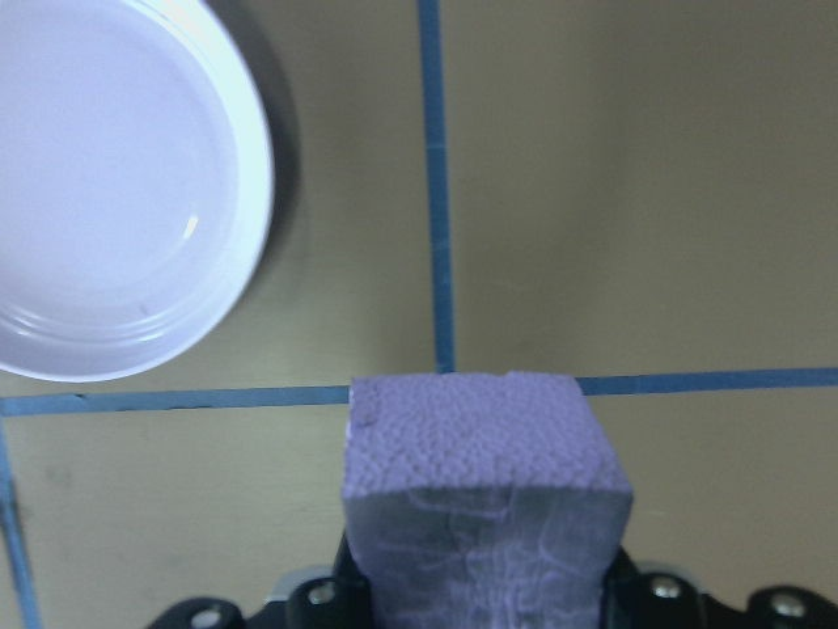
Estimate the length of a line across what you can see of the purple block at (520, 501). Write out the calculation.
Real span ~ 5.5 cm
Edges: (343, 501), (633, 501)
Span in the image = 633 - 343 = 290 px
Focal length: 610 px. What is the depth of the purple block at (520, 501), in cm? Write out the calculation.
Distance = focal length * real span / span in the image = 610 * 5.5 / 290 = 11.6 cm
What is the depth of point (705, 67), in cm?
27.6
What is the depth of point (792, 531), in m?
0.324
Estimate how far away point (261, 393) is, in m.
0.310
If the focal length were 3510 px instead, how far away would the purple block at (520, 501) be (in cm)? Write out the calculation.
Distance = focal length * real span / span in the image = 3510 * 5.5 / 290 = 66.6 cm
